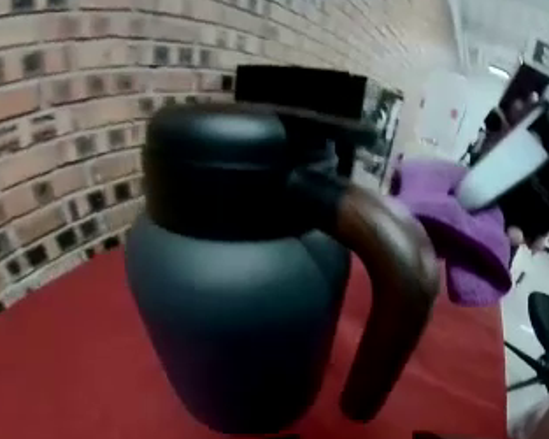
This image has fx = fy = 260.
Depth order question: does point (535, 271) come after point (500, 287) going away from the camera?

yep

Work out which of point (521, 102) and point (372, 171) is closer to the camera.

The closer one is point (521, 102).

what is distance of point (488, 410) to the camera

163 mm, roughly.

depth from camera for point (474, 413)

It's roughly 163 mm from the lens.

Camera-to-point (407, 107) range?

Looks like 2423 mm.

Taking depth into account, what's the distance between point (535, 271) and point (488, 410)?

It's about 3325 mm.

